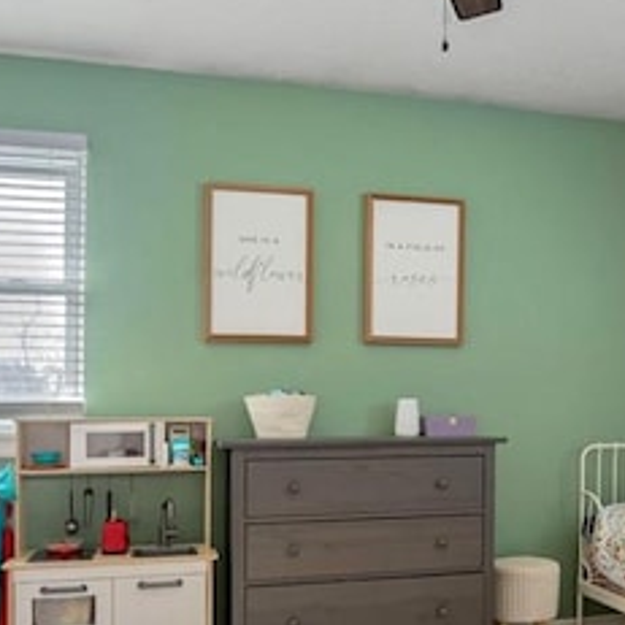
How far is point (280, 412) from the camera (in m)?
3.947
